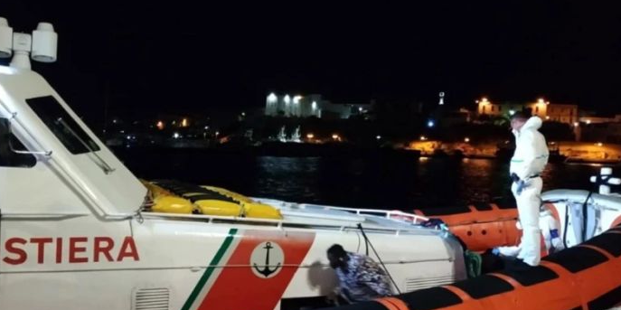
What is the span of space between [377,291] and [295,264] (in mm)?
619

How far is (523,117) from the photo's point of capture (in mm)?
6046

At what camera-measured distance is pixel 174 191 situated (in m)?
4.99

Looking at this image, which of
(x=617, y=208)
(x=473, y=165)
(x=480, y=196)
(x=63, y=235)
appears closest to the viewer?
(x=63, y=235)

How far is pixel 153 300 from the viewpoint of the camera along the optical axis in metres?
3.92

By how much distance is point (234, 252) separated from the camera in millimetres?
4156

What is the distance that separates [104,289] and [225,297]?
79 cm

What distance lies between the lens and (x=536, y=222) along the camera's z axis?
5881mm

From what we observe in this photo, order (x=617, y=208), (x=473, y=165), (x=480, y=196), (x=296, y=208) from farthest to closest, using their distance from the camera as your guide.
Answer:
(x=473, y=165)
(x=480, y=196)
(x=617, y=208)
(x=296, y=208)

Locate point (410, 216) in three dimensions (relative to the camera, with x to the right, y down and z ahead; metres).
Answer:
(0.94, 0.58, 5.96)

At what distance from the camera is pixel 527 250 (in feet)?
19.2

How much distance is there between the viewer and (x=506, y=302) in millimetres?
4515

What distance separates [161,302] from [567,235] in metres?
5.71

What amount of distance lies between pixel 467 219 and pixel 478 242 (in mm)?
304

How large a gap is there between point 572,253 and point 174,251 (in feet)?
11.3

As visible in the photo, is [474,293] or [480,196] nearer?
[474,293]

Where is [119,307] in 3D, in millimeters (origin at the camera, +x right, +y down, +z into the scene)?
(-1158, 928, 3828)

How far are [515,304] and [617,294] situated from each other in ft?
4.28

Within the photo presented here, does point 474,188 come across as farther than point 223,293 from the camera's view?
Yes

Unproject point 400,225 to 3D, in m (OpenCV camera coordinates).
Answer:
(0.80, 0.62, 5.60)

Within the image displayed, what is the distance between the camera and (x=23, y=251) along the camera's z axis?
3.60m

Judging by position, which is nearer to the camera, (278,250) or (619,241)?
(278,250)

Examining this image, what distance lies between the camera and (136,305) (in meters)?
3.88
